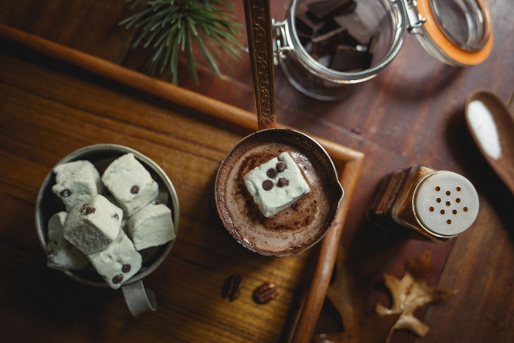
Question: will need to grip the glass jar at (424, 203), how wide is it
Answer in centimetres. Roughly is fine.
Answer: 5 centimetres

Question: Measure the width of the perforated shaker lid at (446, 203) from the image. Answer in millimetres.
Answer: 42 millimetres

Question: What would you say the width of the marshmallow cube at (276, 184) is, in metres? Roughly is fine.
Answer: 0.03 metres

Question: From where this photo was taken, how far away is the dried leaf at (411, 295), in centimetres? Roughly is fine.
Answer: 34 centimetres

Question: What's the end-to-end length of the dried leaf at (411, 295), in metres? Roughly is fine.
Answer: 0.07 metres

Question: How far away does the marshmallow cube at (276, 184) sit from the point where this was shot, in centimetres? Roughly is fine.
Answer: 27 centimetres

